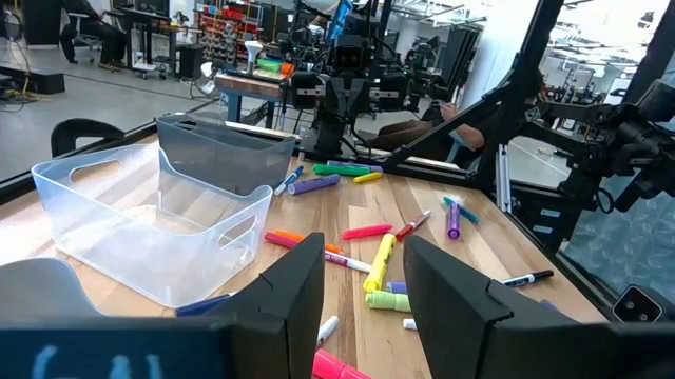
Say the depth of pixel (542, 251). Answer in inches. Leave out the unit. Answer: 21.6
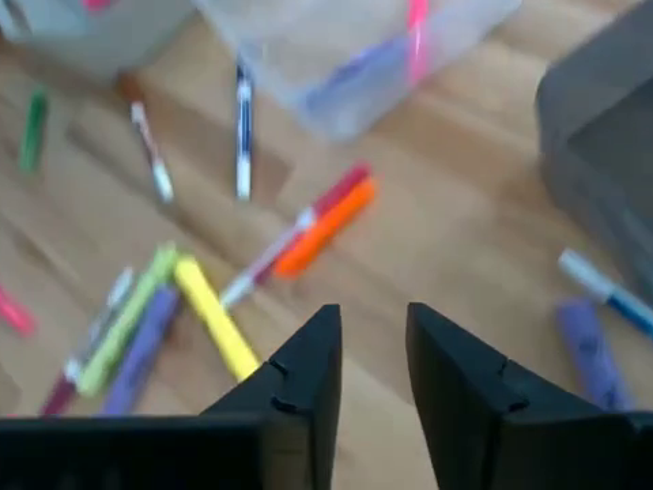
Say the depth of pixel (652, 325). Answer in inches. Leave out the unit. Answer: 8.6
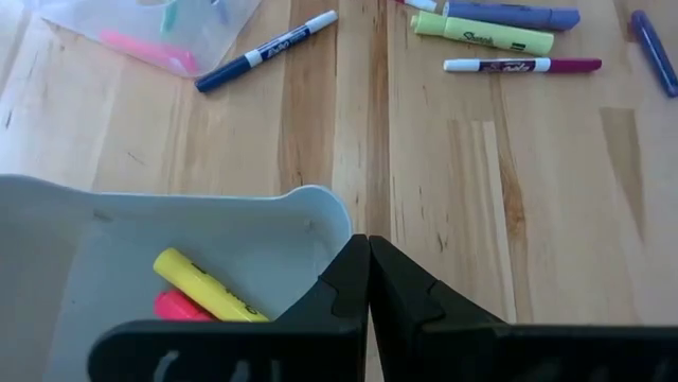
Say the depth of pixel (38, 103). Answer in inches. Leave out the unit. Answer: 10.6
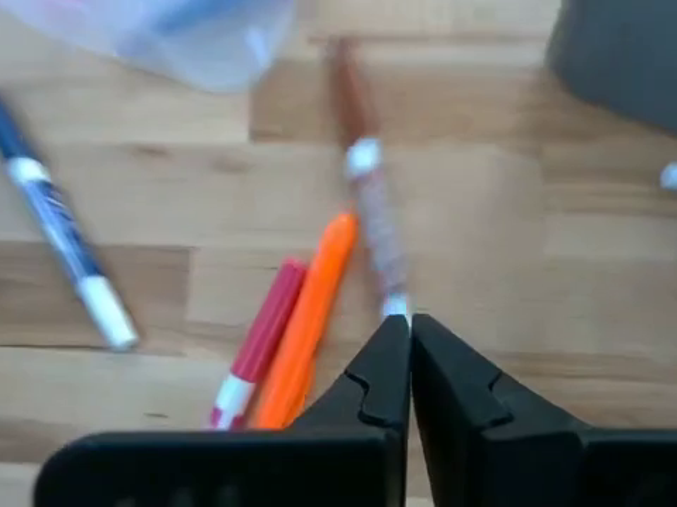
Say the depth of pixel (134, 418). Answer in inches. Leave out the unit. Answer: 7.1
